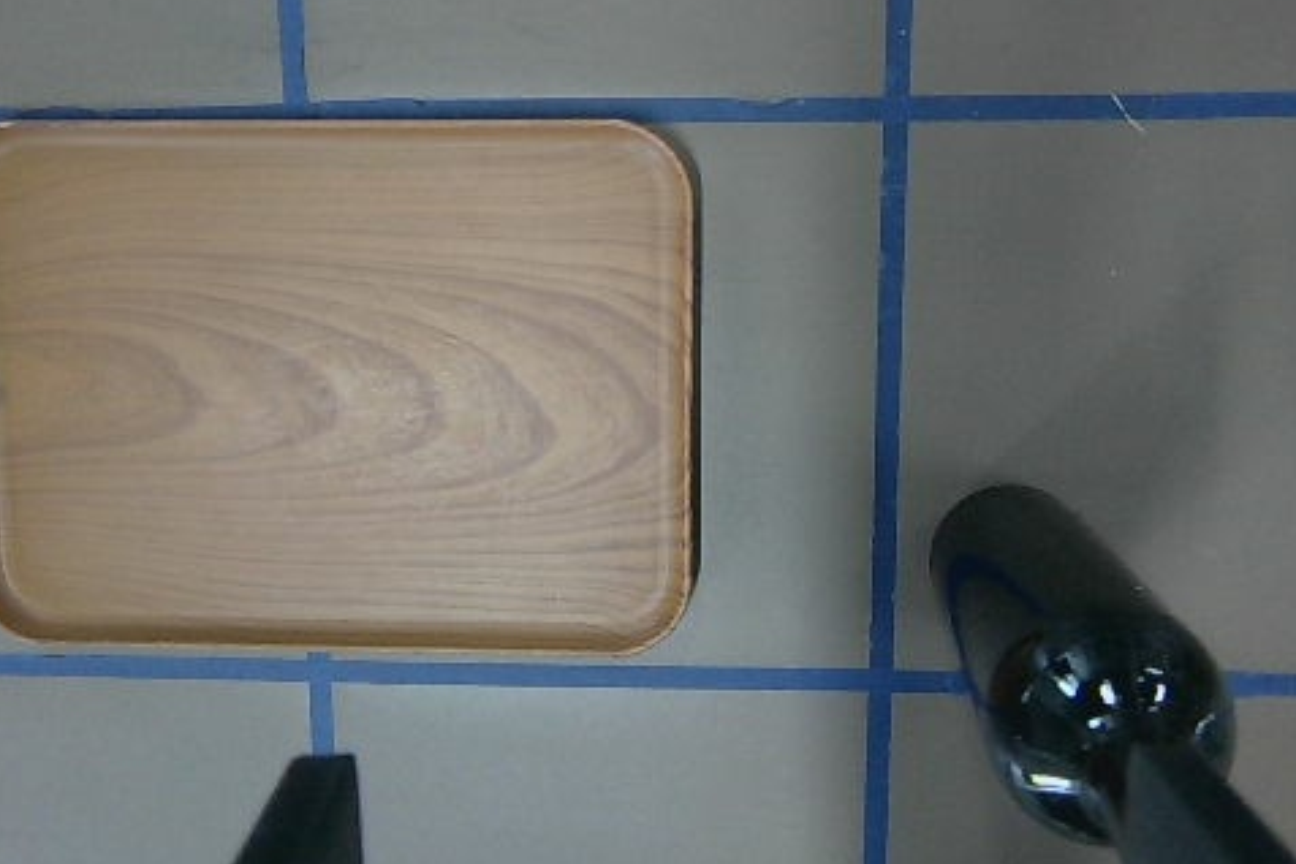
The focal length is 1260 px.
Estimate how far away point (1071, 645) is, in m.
0.37
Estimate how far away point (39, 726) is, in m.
0.56
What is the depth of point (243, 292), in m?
0.53
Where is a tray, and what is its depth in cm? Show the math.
Location: (308, 381)
Edge pixels: (319, 123), (319, 645)
Apparent size = 645 - 123 = 522 px
Real size ≈ 22.3 cm
Depth = focal length · real size / apparent size = 1260 · 22.3 / 522 = 53.8 cm
